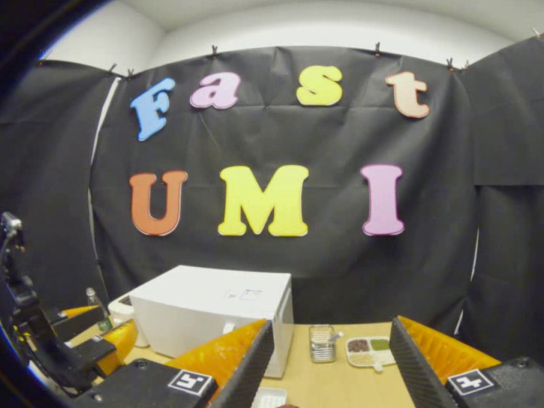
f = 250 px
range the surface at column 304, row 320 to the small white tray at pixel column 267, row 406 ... 0.562 metres
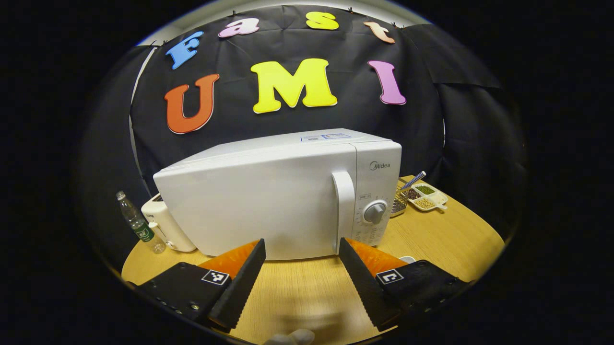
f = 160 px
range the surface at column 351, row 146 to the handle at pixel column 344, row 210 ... 0.092 metres
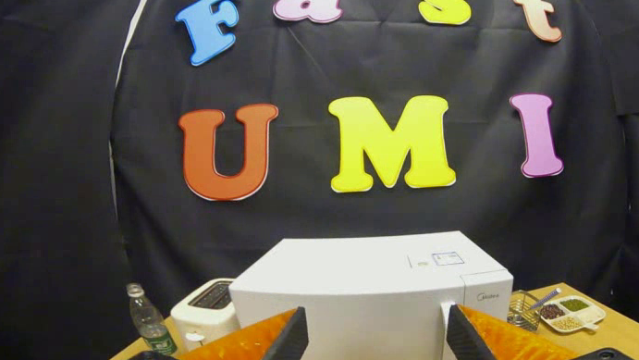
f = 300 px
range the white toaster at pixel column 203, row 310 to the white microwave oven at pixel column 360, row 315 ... 0.298 metres
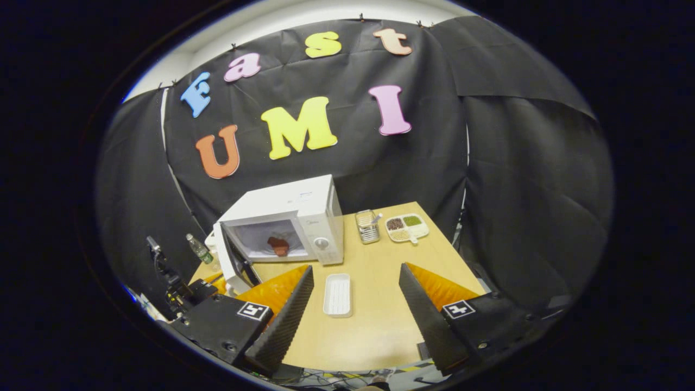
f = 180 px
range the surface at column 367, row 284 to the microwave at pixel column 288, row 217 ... 0.327 metres
